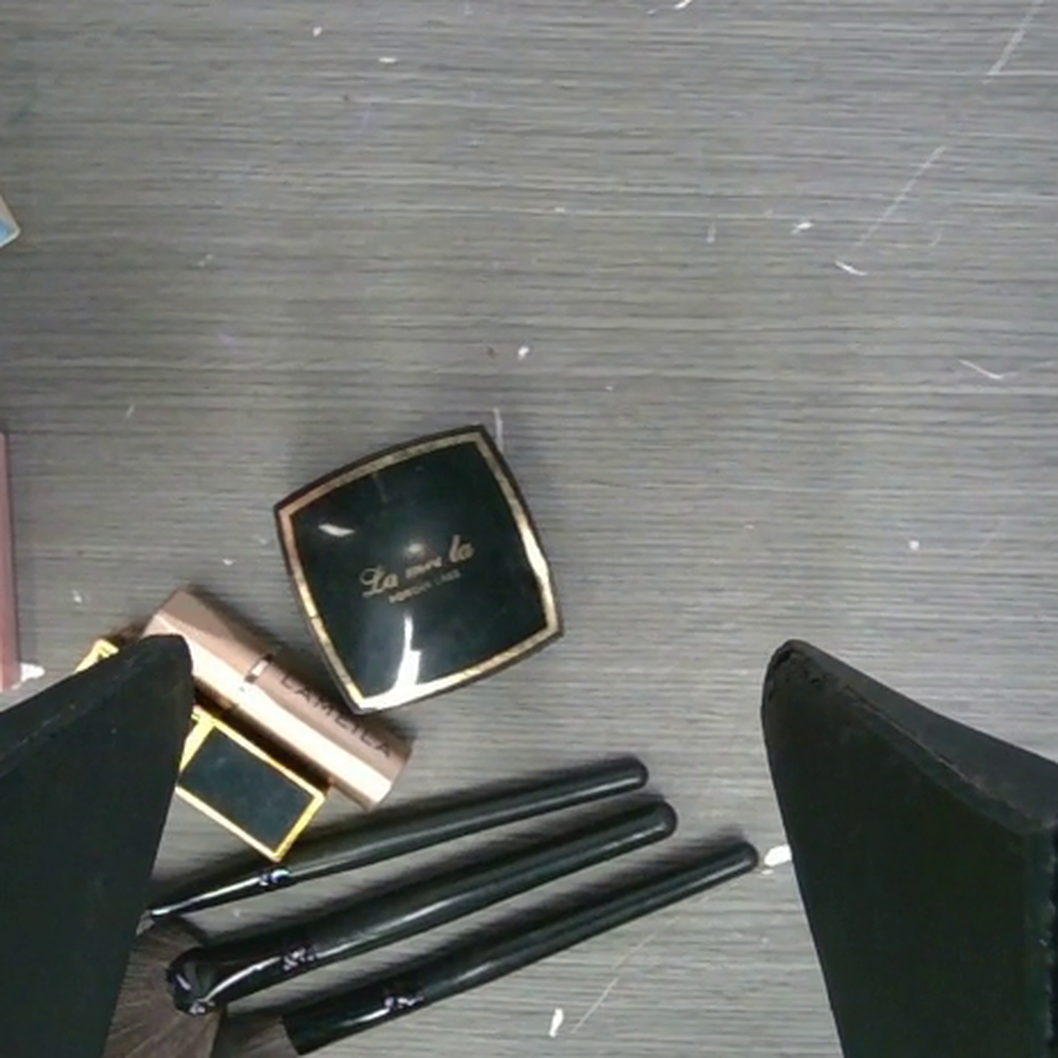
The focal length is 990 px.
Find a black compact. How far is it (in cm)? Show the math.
Location: (419, 565)
Edge pixels: (373, 454), (464, 682)
Size in the image = √((464 - 373)² + (682 - 454)²) = 245 px
Physical size ≈ 6.5 cm
Depth = focal length × physical size / size in the image = 990 × 6.5 / 245 = 26.3 cm
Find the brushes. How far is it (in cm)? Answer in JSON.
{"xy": [447, 883], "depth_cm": 27.5}
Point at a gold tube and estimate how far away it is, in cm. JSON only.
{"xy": [274, 692], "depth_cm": 26.5}
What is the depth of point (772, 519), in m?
0.280
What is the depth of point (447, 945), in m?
0.284
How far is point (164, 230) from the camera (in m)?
0.278
